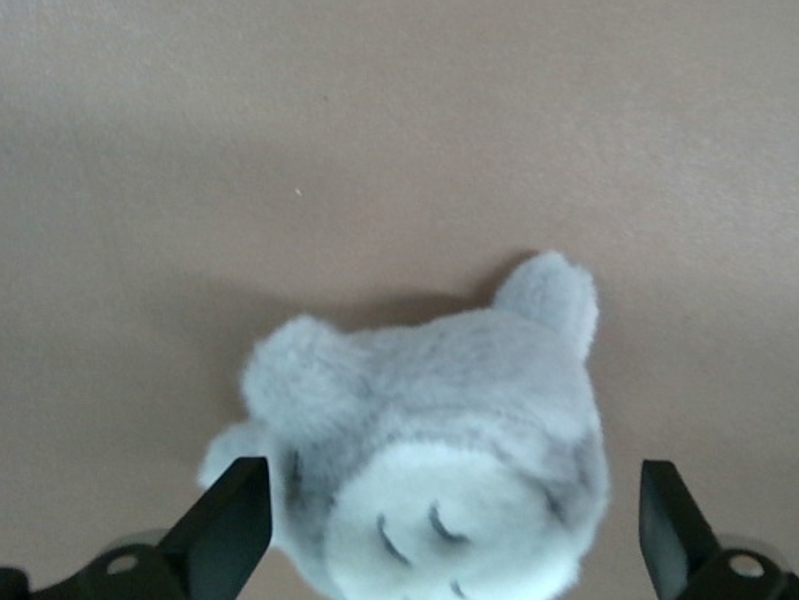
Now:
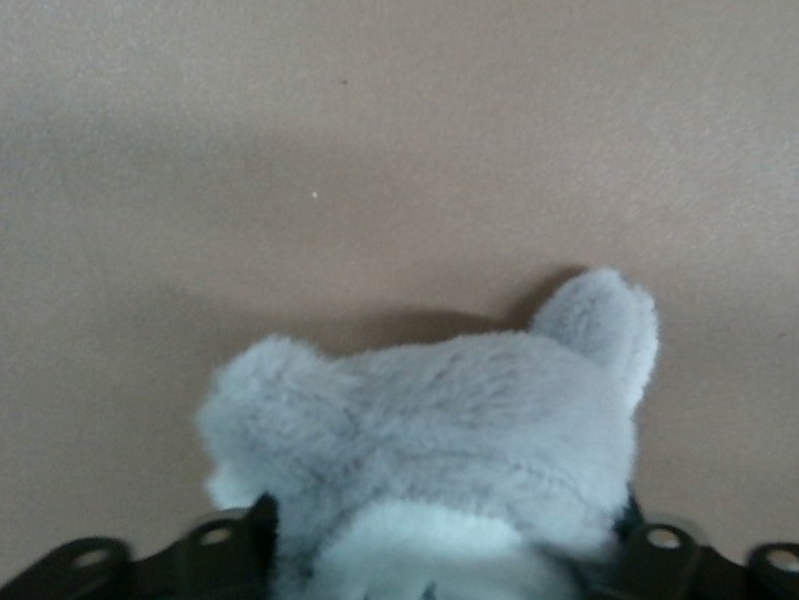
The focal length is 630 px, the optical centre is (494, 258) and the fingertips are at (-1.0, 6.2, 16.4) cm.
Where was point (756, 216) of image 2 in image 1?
[667, 218]
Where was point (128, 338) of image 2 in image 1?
[139, 309]
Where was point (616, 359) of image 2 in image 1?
[566, 322]
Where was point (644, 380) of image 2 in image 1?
[588, 340]
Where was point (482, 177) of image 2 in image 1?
[439, 180]
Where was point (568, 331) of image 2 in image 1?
[526, 303]
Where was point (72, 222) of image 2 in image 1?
[91, 210]
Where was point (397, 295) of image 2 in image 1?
[368, 277]
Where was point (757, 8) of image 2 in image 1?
[669, 47]
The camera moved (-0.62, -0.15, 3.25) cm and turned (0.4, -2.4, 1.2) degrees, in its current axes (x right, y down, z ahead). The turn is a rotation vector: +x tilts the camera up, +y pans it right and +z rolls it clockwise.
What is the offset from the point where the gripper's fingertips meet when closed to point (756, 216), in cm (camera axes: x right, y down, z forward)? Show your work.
Same point in image 1: (667, 218)
Lens distortion: small
With the camera's turn undone = (667, 218) rotated by (-0.4, 2.4, -1.2) degrees = (695, 218)
Parallax in x = 695 - 756 = -61 px
Pixels from centre = 695 - 494 = 201 px
Depth = (focal length * move right - pixels from centre * move ahead) / parallax = (630 * (-0.62) - 201 * 3.25) / (-61) = (-390.6 - 653.25) / (-61) = -1043.85 / (-61) = 17.1 cm
Right of the camera = (x - centre x) * depth / focal length = (756 - 494) * 17.1 / 630 = 7.1 cm
Down from the camera = (y - centre y) * depth / focal length = (216 - 258) * 17.1 / 630 = -1.1 cm
Offset = (right, down, depth) - fingertips = (7.1, -1.1, 17.1) - (-1.0, 6.2, 16.4) = (8.1, -7.3, 0.7) cm
Between the fingers? no
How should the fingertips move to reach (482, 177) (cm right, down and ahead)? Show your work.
Same point in image 1: (439, 180)
Lens distortion: small
With the camera's turn undone = (439, 180) rotated by (-0.4, 2.4, -1.2) degrees = (464, 186)
Parallax in x = 464 - 482 = -18 px
Pixels from centre = 464 - 494 = -30 px
Depth = (focal length * move right - pixels from centre * move ahead) / parallax = (630 * (-0.62) - (-30) * 3.25) / (-18) = (-390.6 - (-97.5)) / (-18) = -293.1 / (-18) = 16.3 cm
Right of the camera = (x - centre x) * depth / focal length = (482 - 494) * 16.3 / 630 = -0.3 cm
Down from the camera = (y - centre y) * depth / focal length = (177 - 258) * 16.3 / 630 = -2.1 cm
Offset = (right, down, depth) - fingertips = (-0.3, -2.1, 16.3) - (-1.0, 6.2, 16.4) = (0.7, -8.3, -0.1) cm
Between the fingers? no
